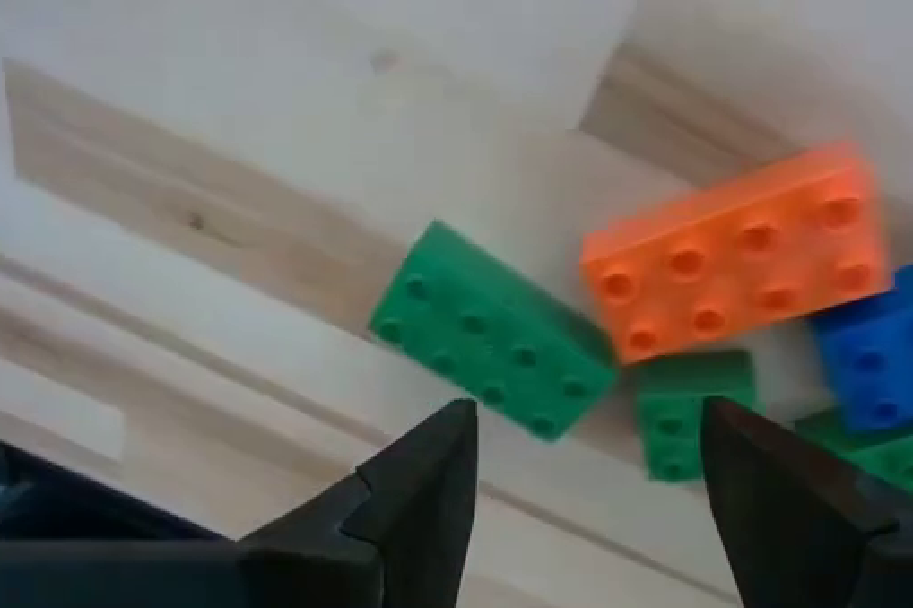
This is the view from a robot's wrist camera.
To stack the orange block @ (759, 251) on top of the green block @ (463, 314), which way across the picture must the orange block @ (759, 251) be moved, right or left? left
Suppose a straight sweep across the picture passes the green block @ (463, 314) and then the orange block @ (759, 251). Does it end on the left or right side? right
